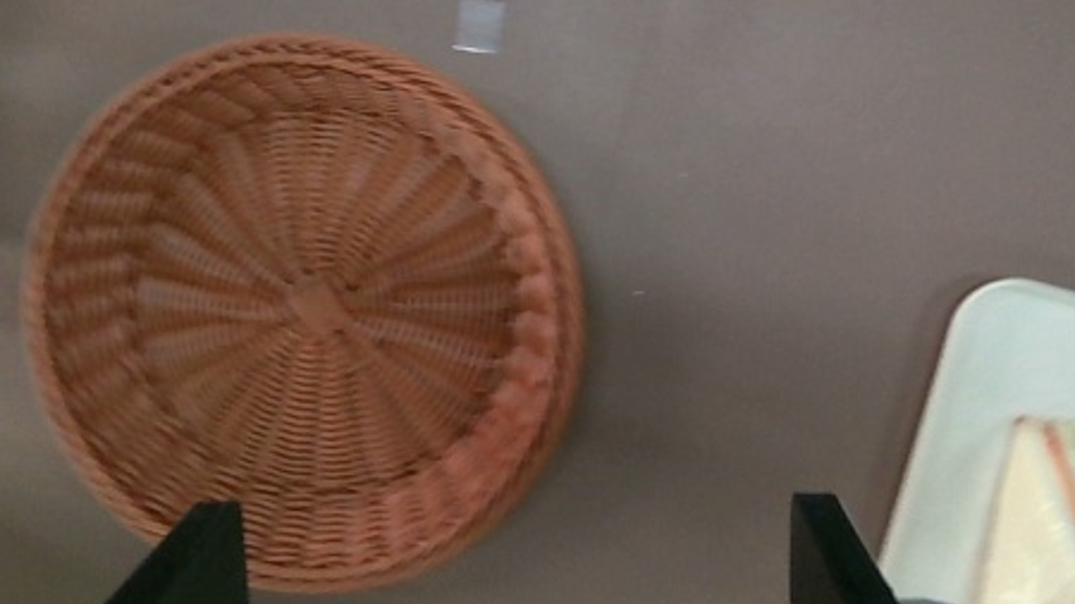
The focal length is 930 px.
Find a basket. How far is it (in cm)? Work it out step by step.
Position in the image: (304, 306)
Edges: (27, 313), (581, 313)
Span in the image = 581 − 27 = 554 px
True span ≈ 29.3 cm
Distance = focal length × true span ÷ span in the image = 930 × 29.3 ÷ 554 = 49.2 cm
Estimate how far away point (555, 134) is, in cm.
52.8
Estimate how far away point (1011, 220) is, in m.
0.52
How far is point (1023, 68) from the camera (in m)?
0.52
